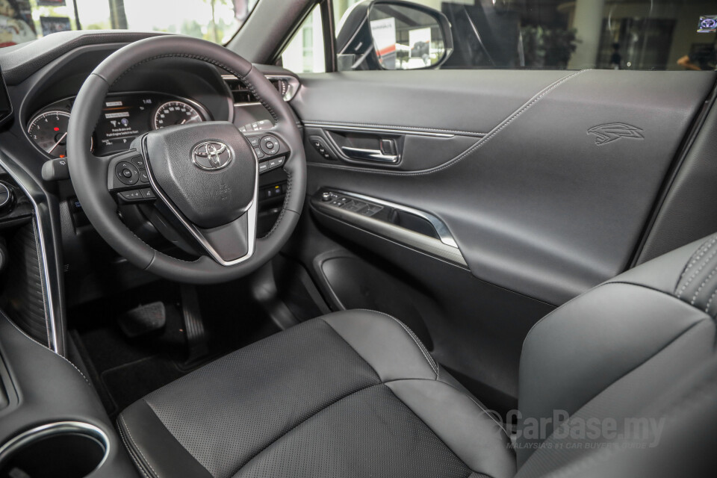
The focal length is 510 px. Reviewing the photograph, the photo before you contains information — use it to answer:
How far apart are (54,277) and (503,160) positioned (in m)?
1.00

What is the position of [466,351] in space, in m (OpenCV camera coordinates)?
(0.29, 0.30, 1.37)

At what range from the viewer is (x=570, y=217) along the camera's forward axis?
112cm

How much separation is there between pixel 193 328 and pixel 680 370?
1537 mm

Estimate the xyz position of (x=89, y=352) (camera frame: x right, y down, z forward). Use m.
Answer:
(-0.86, 0.36, 1.63)

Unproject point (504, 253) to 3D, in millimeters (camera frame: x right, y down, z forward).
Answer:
(341, 34, 1197)

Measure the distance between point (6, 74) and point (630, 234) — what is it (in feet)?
4.39

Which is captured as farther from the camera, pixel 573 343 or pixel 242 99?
pixel 242 99

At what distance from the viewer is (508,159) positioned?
1209 mm

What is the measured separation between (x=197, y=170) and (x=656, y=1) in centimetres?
113

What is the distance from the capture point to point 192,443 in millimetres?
849

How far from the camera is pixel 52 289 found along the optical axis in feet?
3.27

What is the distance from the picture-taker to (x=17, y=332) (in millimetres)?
876

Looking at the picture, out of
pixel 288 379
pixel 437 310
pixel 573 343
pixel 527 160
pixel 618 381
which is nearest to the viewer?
pixel 618 381

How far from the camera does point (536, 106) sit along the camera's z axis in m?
1.17

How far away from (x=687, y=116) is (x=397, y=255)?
2.41ft

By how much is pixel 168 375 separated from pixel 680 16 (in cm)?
173

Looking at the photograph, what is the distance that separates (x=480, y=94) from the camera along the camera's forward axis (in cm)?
128

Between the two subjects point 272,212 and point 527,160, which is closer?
point 527,160

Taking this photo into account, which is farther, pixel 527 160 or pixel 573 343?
pixel 527 160

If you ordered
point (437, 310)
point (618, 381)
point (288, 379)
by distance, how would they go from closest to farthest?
point (618, 381)
point (288, 379)
point (437, 310)

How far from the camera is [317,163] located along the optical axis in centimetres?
166

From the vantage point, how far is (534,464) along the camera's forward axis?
0.46 metres
